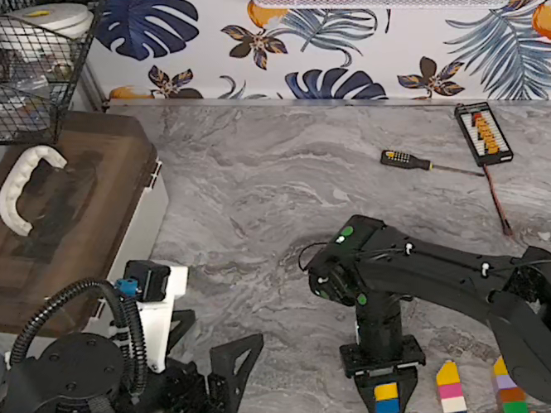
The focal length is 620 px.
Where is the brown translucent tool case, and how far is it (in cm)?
(56, 212), 84.1 cm
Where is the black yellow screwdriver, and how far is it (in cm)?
(388, 156), 111.7 cm
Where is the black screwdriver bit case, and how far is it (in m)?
(489, 143), 1.148 m
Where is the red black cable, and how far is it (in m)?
(490, 180), 1.111 m
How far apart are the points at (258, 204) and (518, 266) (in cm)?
59.2
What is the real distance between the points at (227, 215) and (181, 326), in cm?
43.4
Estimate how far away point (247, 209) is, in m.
1.07
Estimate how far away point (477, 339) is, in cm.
92.6
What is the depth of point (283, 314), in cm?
95.3
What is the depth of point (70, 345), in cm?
45.0
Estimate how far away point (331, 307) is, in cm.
96.1
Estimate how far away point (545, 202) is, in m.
1.09
